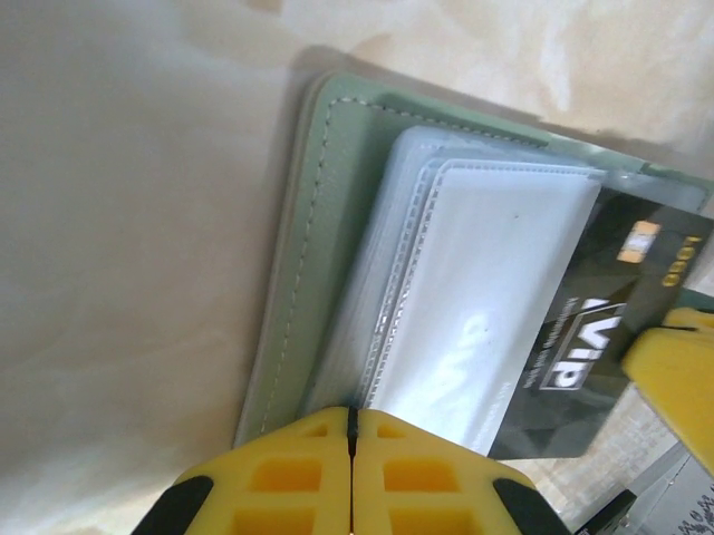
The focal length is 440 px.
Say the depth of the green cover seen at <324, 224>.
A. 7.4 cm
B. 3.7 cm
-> A
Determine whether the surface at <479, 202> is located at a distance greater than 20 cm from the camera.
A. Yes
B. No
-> B
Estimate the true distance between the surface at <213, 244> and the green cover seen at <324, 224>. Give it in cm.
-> 1.8 cm.
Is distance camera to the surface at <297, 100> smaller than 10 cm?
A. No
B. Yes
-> B
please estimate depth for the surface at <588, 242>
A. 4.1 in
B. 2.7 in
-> A
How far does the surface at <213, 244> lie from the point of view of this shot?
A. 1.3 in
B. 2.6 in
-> B
